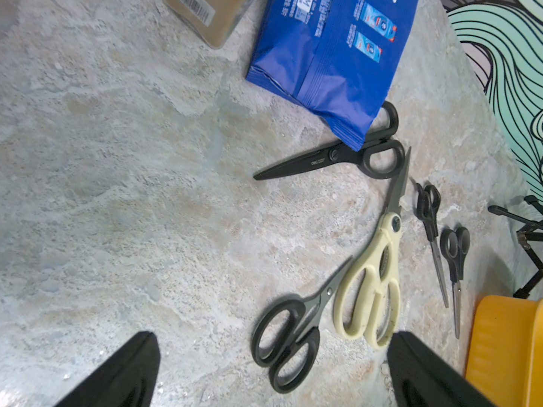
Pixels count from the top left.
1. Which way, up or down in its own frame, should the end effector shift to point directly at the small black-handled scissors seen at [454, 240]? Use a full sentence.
To aim directly at the small black-handled scissors seen at [454, 240], the end effector must shift, in its own frame, down.
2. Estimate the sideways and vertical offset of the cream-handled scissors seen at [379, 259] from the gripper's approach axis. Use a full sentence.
The sideways and vertical offset from the gripper's axis to the cream-handled scissors seen at [379, 259] is 101 mm right and 65 mm down.
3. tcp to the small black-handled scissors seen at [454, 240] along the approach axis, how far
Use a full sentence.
The approach depth from the fingertips to the small black-handled scissors seen at [454, 240] is about 208 mm.
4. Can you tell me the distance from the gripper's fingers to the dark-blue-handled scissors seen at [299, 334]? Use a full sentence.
Distance from the claw tips to the dark-blue-handled scissors seen at [299, 334] is estimated at 113 mm.
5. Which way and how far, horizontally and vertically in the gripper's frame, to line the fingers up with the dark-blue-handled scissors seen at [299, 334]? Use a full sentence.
Aligning the claw with the dark-blue-handled scissors seen at [299, 334] in gripper coordinates takes 20 mm right and 87 mm down.
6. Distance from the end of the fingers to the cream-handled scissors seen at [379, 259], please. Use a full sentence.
Measured from the fingertips, the cream-handled scissors seen at [379, 259] are 176 mm away.
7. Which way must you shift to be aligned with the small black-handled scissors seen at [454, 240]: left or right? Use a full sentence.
To bring the tool in line with the small black-handled scissors seen at [454, 240], nudge it right.
